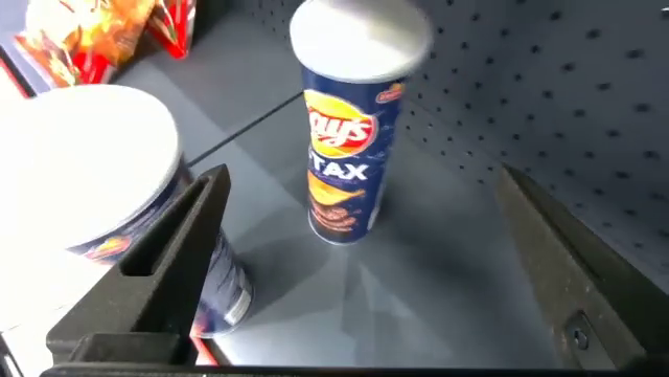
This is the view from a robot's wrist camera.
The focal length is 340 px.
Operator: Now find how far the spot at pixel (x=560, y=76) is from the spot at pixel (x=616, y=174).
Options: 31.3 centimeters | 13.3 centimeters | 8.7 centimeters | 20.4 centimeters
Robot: 8.7 centimeters
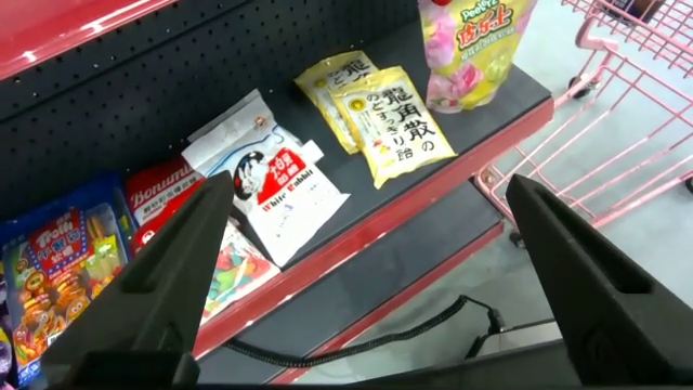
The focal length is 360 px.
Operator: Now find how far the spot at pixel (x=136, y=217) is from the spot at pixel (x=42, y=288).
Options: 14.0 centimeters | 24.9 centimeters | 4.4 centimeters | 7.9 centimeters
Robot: 14.0 centimeters
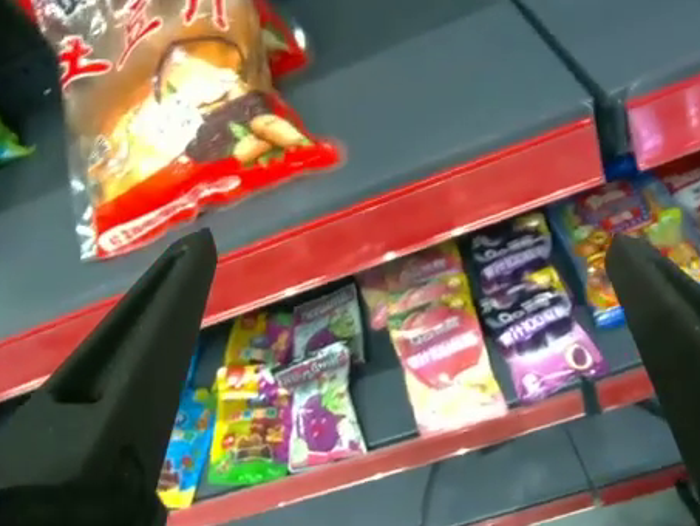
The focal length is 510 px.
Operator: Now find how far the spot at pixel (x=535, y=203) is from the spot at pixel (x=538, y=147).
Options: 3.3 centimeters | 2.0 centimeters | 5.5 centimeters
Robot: 3.3 centimeters
